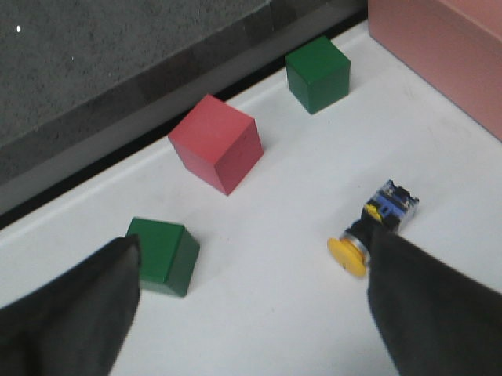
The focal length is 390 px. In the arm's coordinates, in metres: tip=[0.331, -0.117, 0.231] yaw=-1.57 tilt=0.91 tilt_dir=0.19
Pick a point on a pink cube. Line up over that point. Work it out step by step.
Pink cube: pixel (216, 144)
Where the gripper would land: (307, 356)
Offset right in the image ≈ -0.064 m
Offset up in the image ≈ 0.161 m
Image right, in the arm's axes = (cos(yaw), sin(yaw)) = (cos(-1.57), sin(-1.57)) = (0.001, -1.000)
Image up, in the arm's axes = (-sin(yaw), cos(yaw)) = (1.000, 0.001)
Move = offset right × image right + offset up × image up = -0.064 × (0.001, -1.000) + 0.161 × (1.000, 0.001) = (0.161, 0.064) m
New position = tip + move = (0.331, -0.117) + (0.161, 0.064) = (0.492, -0.053) m
Distance to move = √(0.161² + 0.064²) = 0.173 m
Lined up to begin with (within 0.02 m)? 0.173 ≥ 0.02, so no
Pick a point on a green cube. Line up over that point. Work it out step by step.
Green cube: pixel (318, 68)
Where the gripper would land: (307, 356)
Offset right in the image ≈ 0.029 m
Offset up in the image ≈ 0.247 m
Image right, in the arm's axes = (cos(yaw), sin(yaw)) = (cos(-1.57), sin(-1.57)) = (0.001, -1.000)
Image up, in the arm's axes = (-sin(yaw), cos(yaw)) = (1.000, 0.001)
Move = offset right × image right + offset up × image up = 0.029 × (0.001, -1.000) + 0.247 × (1.000, 0.001) = (0.247, -0.029) m
New position = tip + move = (0.331, -0.117) + (0.247, -0.029) = (0.578, -0.146) m
Distance to move = √(0.247² + (-0.029)²) = 0.249 m
Lined up to begin with (within 0.02 m)? 0.249 ≥ 0.02, so no
